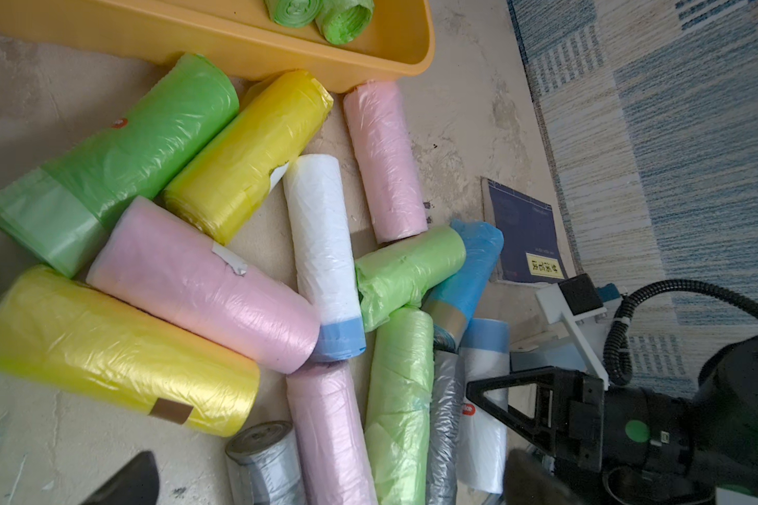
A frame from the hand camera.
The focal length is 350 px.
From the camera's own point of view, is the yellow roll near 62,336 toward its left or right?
Left.
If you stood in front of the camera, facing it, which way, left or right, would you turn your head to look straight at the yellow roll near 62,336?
Right.
